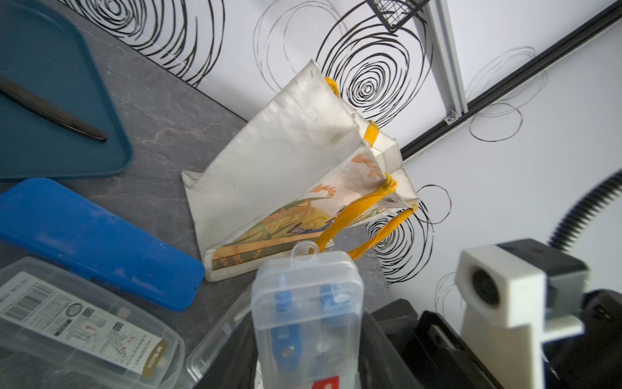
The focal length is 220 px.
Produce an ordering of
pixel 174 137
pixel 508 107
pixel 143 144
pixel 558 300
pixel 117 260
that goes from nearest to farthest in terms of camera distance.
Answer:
pixel 558 300
pixel 117 260
pixel 143 144
pixel 174 137
pixel 508 107

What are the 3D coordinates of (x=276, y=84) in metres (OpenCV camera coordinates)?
(-0.075, -0.238, 0.495)

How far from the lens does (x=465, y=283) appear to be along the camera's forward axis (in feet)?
0.448

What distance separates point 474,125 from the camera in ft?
2.223

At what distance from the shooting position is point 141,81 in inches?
12.76

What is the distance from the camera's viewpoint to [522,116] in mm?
606

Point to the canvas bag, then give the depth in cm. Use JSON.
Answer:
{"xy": [276, 161], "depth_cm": 24.9}

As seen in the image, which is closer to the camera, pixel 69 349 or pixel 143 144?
pixel 69 349

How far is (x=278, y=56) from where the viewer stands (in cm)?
45.0

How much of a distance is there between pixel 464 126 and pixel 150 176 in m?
0.834

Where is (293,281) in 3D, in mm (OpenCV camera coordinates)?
(-6, 29, 78)

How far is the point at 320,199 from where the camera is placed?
24.8 cm

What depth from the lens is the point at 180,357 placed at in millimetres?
195

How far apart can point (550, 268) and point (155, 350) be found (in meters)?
0.267

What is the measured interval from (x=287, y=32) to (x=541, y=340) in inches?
19.97

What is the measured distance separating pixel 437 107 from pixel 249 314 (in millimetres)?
776

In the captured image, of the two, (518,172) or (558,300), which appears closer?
(558,300)

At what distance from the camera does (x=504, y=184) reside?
23.36 inches
